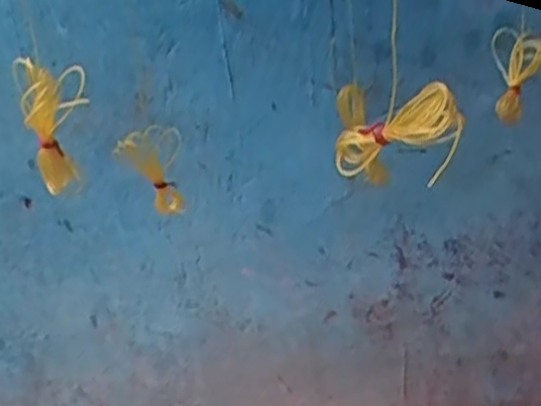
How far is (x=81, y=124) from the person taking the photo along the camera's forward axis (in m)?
0.88

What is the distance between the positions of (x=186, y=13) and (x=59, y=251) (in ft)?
1.12

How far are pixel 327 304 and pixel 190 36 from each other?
0.35 meters

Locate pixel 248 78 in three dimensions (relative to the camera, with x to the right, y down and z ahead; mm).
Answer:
(-24, -136, 826)

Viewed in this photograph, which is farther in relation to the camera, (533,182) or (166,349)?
(166,349)

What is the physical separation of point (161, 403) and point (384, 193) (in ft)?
1.38

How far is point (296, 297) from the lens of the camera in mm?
915

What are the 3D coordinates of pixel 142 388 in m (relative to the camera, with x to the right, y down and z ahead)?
(-0.169, 0.245, 0.996)

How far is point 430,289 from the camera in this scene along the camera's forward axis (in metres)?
0.89

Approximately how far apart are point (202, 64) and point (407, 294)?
1.166 feet

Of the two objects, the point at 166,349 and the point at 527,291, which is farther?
the point at 166,349

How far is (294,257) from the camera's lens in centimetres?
89.7

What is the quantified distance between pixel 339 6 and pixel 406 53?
3.63 inches

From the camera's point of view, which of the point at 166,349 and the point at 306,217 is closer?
the point at 306,217

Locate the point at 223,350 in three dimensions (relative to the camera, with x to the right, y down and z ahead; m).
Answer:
(-0.059, 0.187, 0.957)

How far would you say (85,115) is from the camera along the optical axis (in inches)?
34.31

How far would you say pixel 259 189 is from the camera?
0.87 meters

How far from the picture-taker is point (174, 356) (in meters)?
0.97

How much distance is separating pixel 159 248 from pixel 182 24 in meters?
0.27

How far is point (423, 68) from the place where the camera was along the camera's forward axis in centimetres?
80.1

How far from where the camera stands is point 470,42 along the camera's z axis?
0.74 m
